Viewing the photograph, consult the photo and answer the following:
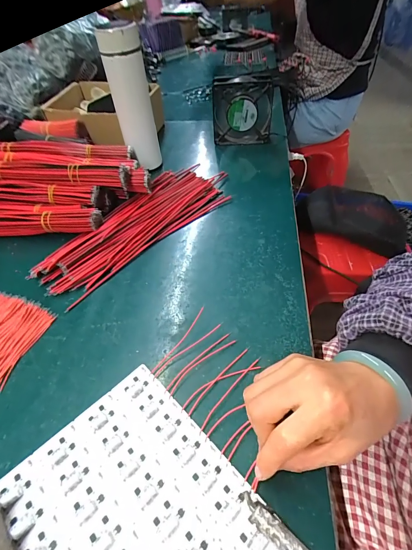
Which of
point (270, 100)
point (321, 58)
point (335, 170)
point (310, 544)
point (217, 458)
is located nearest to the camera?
point (310, 544)

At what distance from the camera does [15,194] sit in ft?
1.624

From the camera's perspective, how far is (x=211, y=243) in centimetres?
43.8

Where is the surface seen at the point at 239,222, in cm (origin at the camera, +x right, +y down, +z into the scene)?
(5.4, -8.4, 47.4)

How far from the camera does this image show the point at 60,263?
40.7 centimetres

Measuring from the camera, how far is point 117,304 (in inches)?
14.76

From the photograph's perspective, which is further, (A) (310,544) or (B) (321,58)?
(B) (321,58)

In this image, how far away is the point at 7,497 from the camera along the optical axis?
0.235 m

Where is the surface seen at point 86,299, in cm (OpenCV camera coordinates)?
(-15.4, 3.1, 38.4)

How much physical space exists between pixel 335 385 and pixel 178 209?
369mm

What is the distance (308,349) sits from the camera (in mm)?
313

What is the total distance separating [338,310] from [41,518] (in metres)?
1.006

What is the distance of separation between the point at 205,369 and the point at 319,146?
1.254 metres

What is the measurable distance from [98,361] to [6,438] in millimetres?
100

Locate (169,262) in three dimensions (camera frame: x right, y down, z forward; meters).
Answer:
(-0.052, -0.018, 0.422)

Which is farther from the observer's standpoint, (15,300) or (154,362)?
(15,300)

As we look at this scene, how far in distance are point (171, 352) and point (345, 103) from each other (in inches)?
46.91

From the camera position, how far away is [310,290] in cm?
74.5

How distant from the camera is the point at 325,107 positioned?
1.099 metres

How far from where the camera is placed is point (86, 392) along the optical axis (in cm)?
29.6

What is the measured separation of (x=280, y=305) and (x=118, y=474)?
0.233m

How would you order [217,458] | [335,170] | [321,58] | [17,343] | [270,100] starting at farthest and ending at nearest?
1. [335,170]
2. [321,58]
3. [270,100]
4. [17,343]
5. [217,458]

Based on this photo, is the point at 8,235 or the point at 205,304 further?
the point at 8,235
